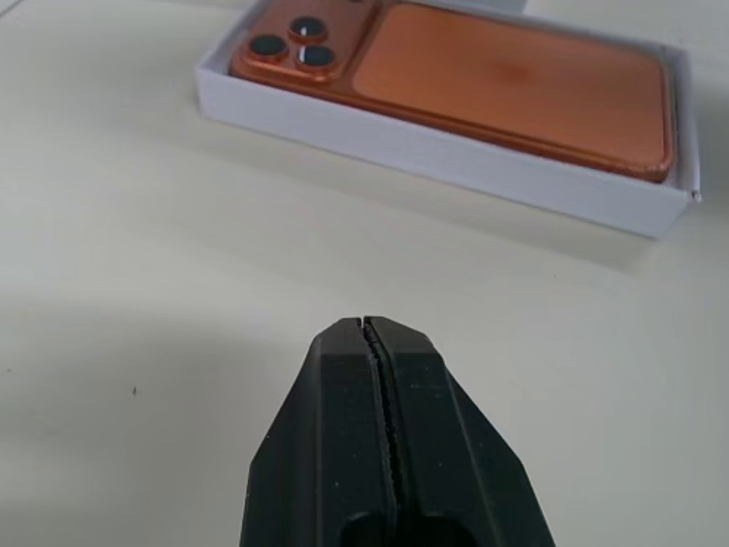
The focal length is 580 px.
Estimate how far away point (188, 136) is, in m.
0.22
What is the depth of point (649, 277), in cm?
18.8
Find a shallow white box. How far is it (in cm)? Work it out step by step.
Pixel: (426, 153)
Edges: (233, 28), (697, 152)
Apparent size = √((697 - 233)² + (152 - 28)²) = 480 px
Real size ≈ 18.3 cm
Distance = focal length × real size / apparent size = 580 × 18.3 / 480 = 22.1 cm
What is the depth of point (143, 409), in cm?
14.9
